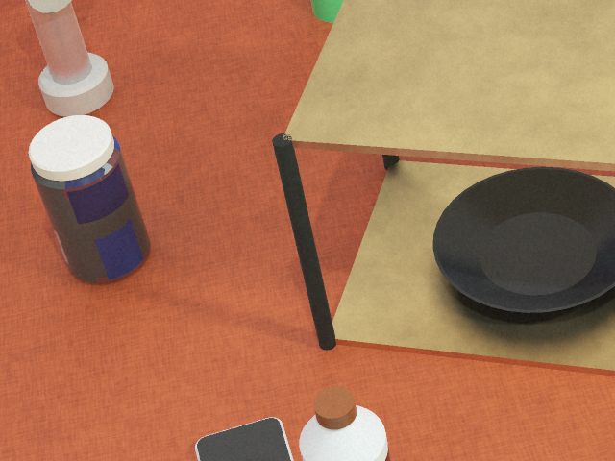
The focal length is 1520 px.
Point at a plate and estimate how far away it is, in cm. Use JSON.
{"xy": [529, 240], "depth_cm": 135.5}
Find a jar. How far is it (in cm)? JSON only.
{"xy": [89, 199], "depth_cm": 134.1}
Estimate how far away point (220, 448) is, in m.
1.25
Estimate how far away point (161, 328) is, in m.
1.36
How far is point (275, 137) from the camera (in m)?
1.16
